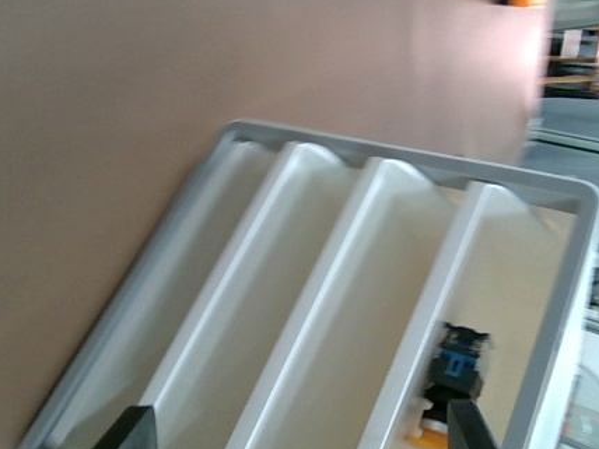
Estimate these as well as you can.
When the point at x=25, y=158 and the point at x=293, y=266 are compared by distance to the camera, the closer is the point at x=25, y=158.
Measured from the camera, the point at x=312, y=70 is 53.3 cm away.
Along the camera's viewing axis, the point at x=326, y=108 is 57.3 cm out.
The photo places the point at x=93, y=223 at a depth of 37.3 cm.
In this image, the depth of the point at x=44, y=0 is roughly 30.7 cm.
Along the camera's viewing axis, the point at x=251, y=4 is 43.9 cm out.
